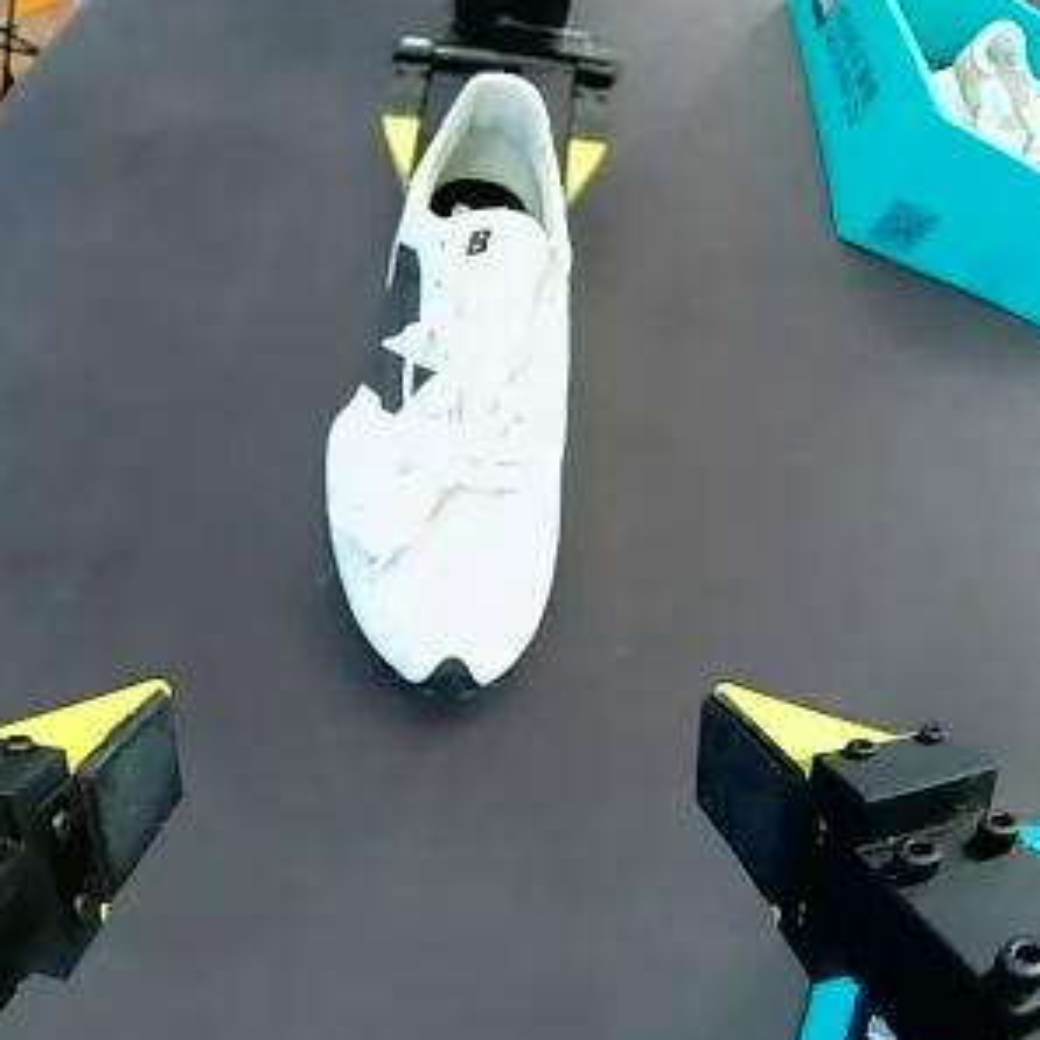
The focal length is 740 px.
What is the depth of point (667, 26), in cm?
56.7
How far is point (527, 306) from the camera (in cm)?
31.5
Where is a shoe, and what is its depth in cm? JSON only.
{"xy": [442, 460], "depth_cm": 29.6}
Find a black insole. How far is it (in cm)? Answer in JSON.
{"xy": [449, 190], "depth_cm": 36.5}
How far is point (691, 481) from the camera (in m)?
0.387
